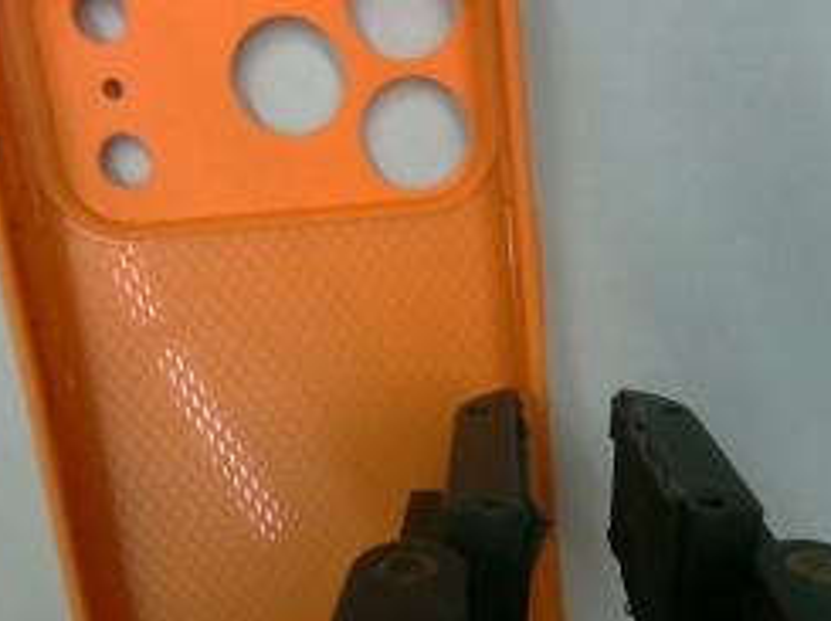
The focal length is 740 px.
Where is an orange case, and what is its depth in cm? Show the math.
Pixel: (269, 307)
Edges: (17, 347), (541, 302)
Apparent size = √((541 - 17)² + (347 - 302)²) = 526 px
Physical size ≈ 7.8 cm
Distance from the camera = focal length · physical size / apparent size = 740 · 7.8 / 526 = 11.0 cm
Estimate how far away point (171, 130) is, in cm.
10.9
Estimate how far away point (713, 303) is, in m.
0.124
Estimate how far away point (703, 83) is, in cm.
11.8
